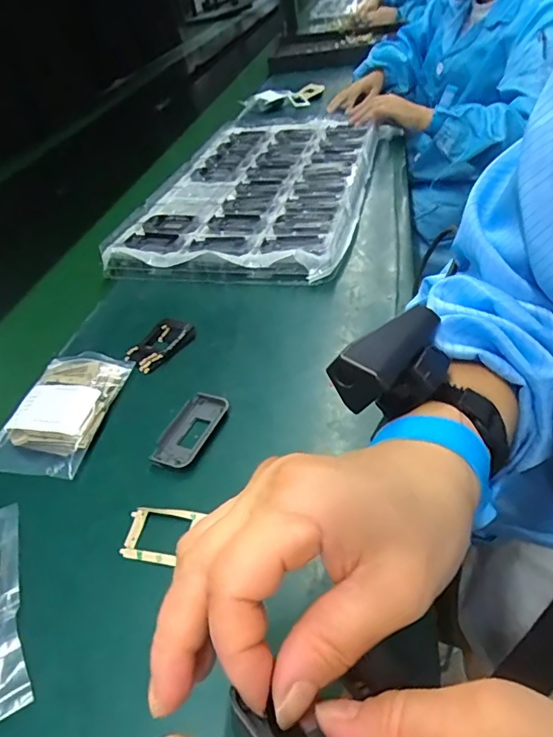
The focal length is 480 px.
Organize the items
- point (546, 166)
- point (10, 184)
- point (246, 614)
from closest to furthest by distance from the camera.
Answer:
point (246, 614)
point (546, 166)
point (10, 184)

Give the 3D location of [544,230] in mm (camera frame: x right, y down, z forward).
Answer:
(146, -75, 262)

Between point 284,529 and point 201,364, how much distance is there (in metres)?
0.319

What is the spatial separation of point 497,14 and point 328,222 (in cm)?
67.6

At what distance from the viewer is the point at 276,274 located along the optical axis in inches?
21.65

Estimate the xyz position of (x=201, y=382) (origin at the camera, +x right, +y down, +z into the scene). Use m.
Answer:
(-0.070, 0.013, 0.446)

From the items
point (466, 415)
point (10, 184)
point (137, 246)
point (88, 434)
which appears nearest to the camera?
point (466, 415)

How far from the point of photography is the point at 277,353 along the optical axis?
0.474m

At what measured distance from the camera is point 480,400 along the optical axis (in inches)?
9.74

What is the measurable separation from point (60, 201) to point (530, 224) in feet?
4.014

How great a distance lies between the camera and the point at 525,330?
266 mm

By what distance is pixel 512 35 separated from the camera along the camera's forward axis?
2.870 ft

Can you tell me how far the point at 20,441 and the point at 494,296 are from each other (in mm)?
373

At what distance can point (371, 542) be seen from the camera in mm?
168

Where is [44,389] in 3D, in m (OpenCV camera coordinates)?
(-0.207, 0.018, 0.429)

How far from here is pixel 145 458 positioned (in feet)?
1.240

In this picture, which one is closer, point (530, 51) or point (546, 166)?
point (546, 166)

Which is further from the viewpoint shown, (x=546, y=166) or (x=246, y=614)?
(x=546, y=166)

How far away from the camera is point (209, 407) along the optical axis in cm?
41.2

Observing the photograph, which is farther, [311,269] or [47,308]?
[47,308]

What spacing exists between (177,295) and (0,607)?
0.360m

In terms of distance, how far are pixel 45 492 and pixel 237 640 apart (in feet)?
0.868

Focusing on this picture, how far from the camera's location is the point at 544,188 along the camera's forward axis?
0.262 metres
